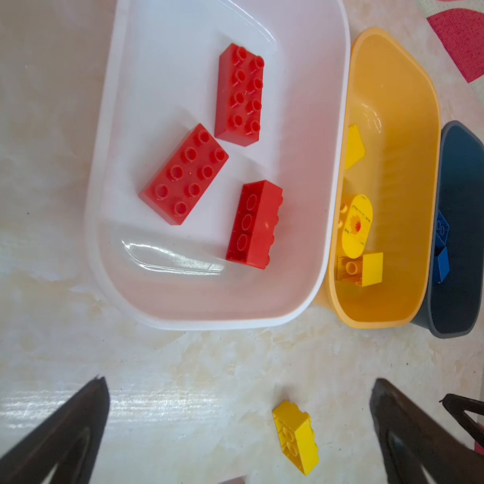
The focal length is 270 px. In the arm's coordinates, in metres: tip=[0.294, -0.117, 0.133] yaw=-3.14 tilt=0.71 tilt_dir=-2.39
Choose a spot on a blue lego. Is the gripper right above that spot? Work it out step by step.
Blue lego: at (442, 253)
Where the gripper would land: (146, 311)
Gap right in the image ≈ 0.399 m
Gap up in the image ≈ 0.027 m
Image right, in the arm's axes = (cos(yaw), sin(yaw)) = (cos(-3.14), sin(-3.14)) = (-1.000, -0.002)
Image up, in the arm's axes = (-sin(yaw), cos(yaw)) = (0.002, -1.000)
Move = gap right × image right + gap up × image up = 0.399 × (-1.000, -0.002) + 0.027 × (0.002, -1.000) = (-0.399, -0.028) m
New position = tip + move = (0.294, -0.117) + (-0.399, -0.028) = (-0.105, -0.145) m
Distance to move = √((-0.399)² + (-0.028)²) = 0.400 m
Lined up (within 0.02 m)? 0.400 ≥ 0.02, so no
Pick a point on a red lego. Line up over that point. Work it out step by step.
Red lego: at (173, 194)
Where the gripper would land: (146, 311)
Gap right in the image ≈ 0.013 m
Gap up in the image ≈ 0.079 m
Image right, in the arm's axes = (cos(yaw), sin(yaw)) = (cos(-3.14), sin(-3.14)) = (-1.000, -0.002)
Image up, in the arm's axes = (-sin(yaw), cos(yaw)) = (0.002, -1.000)
Move = gap right × image right + gap up × image up = 0.013 × (-1.000, -0.002) + 0.079 × (0.002, -1.000) = (-0.013, -0.079) m
New position = tip + move = (0.294, -0.117) + (-0.013, -0.079) = (0.281, -0.196) m
Distance to move = √((-0.013)² + (-0.079)²) = 0.080 m
Already lined up (within 0.02 m)? 0.080 ≥ 0.02, so no
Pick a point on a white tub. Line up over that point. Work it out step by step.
White tub: at (165, 274)
Where the gripper would land: (146, 311)
Gap right in the image ≈ 0.013 m
Gap up in the image ≈ 0.025 m
Image right, in the arm's axes = (cos(yaw), sin(yaw)) = (cos(-3.14), sin(-3.14)) = (-1.000, -0.002)
Image up, in the arm's axes = (-sin(yaw), cos(yaw)) = (0.002, -1.000)
Move = gap right × image right + gap up × image up = 0.013 × (-1.000, -0.002) + 0.025 × (0.002, -1.000) = (-0.013, -0.025) m
New position = tip + move = (0.294, -0.117) + (-0.013, -0.025) = (0.281, -0.142) m
Distance to move = √((-0.013)² + (-0.025)²) = 0.028 m
Already lined up (within 0.02 m)? 0.028 ≥ 0.02, so no
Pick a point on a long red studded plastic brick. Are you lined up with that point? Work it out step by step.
Long red studded plastic brick: at (256, 219)
Where the gripper would land: (146, 311)
Gap right in the image ≈ 0.075 m
Gap up in the image ≈ 0.064 m
Image right, in the arm's axes = (cos(yaw), sin(yaw)) = (cos(-3.14), sin(-3.14)) = (-1.000, -0.002)
Image up, in the arm's axes = (-sin(yaw), cos(yaw)) = (0.002, -1.000)
Move = gap right × image right + gap up × image up = 0.075 × (-1.000, -0.002) + 0.064 × (0.002, -1.000) = (-0.075, -0.064) m
New position = tip + move = (0.294, -0.117) + (-0.075, -0.064) = (0.219, -0.181) m
Distance to move = √((-0.075)² + (-0.064)²) = 0.099 m
Lined up (within 0.02 m)? 0.099 ≥ 0.02, so no
